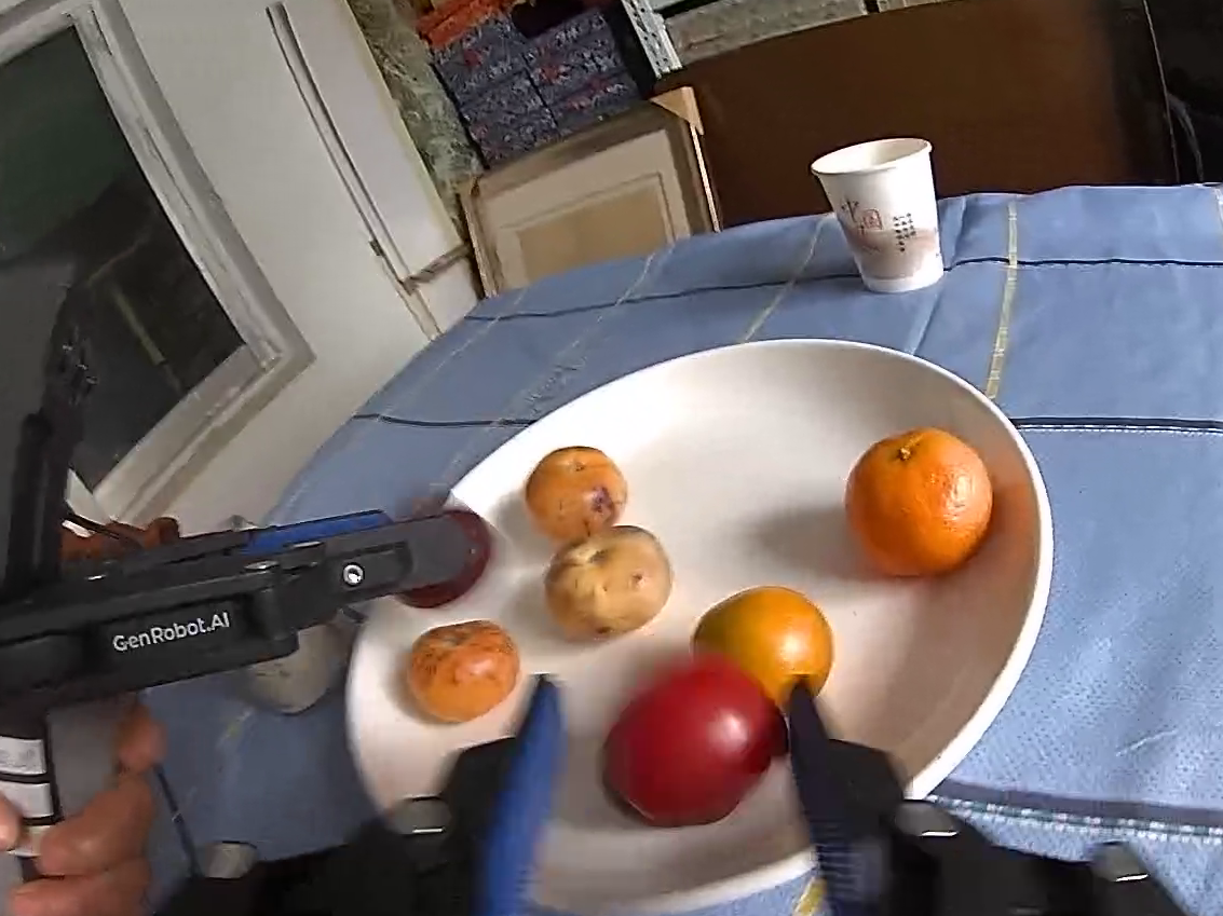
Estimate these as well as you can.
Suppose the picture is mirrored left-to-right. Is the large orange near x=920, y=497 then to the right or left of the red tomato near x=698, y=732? left
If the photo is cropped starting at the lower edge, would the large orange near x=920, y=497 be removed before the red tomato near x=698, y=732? no
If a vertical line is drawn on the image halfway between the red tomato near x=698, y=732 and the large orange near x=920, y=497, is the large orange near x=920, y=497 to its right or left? right
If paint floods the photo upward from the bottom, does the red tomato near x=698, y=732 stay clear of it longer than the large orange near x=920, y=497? no
